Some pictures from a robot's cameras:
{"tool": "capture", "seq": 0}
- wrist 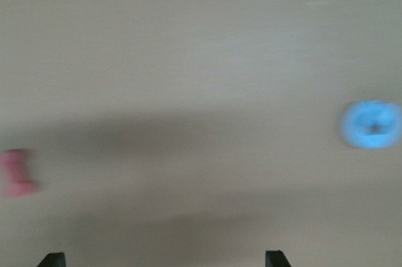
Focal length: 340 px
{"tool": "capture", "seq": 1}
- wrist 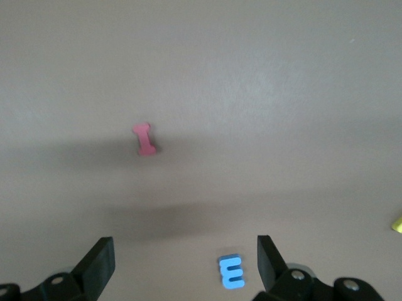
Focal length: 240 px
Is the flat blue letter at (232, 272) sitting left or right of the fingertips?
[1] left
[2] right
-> [2]
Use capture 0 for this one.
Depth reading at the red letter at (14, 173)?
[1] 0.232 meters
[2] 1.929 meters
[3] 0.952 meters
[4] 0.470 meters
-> [1]
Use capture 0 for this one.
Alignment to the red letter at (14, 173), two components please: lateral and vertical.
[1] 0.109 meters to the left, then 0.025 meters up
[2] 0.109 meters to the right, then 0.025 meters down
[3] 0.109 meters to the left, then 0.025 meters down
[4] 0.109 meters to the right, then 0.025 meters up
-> [1]
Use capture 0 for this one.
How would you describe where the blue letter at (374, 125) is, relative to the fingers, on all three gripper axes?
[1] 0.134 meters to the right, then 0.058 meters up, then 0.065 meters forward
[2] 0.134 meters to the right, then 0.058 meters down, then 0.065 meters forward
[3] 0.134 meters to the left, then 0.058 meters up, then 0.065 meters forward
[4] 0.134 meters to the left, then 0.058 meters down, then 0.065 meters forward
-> [1]
